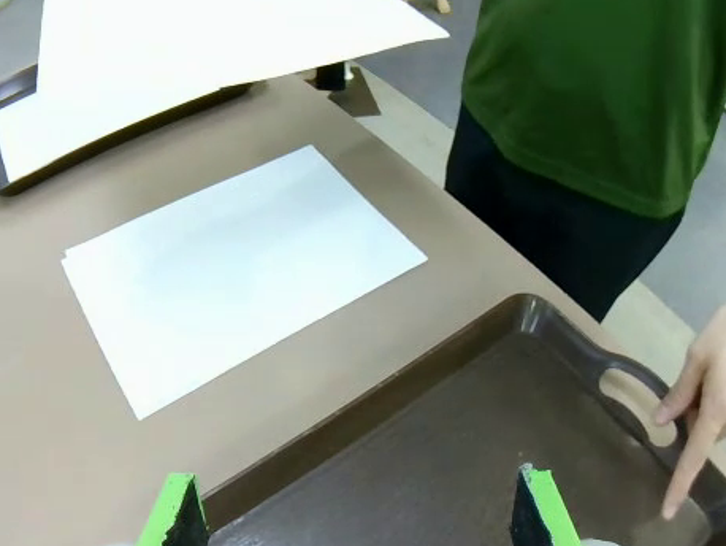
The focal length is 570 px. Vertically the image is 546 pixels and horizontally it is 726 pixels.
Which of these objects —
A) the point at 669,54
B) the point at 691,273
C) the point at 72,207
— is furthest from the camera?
the point at 691,273

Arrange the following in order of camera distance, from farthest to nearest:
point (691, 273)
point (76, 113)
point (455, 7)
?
1. point (455, 7)
2. point (691, 273)
3. point (76, 113)

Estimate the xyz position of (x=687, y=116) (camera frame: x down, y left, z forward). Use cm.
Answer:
(-16.7, -33.5, 51.6)

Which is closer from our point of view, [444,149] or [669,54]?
[669,54]

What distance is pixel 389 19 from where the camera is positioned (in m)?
0.491

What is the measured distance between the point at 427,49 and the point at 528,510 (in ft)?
9.196

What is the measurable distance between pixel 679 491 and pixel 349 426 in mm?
252

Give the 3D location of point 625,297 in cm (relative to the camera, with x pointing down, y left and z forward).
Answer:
(6.9, -83.9, 170.5)

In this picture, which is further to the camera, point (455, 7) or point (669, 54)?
point (455, 7)

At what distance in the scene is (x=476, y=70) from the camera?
703 mm

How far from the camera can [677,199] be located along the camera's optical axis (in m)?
0.603

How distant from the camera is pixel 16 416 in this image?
0.414m

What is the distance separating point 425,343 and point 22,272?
407 mm

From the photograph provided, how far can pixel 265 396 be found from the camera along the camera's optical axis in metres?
0.443

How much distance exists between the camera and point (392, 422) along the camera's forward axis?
0.426 metres

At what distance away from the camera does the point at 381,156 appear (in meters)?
0.648

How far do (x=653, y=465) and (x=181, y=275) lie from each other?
0.450 meters

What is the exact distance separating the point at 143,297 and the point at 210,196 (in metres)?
0.143

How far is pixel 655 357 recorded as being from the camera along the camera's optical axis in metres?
1.560

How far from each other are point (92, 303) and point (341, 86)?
76.16 inches

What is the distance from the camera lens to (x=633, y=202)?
0.625 m

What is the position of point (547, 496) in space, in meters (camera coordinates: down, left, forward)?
(0.053, -0.044, 0.125)

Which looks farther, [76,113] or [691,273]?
[691,273]
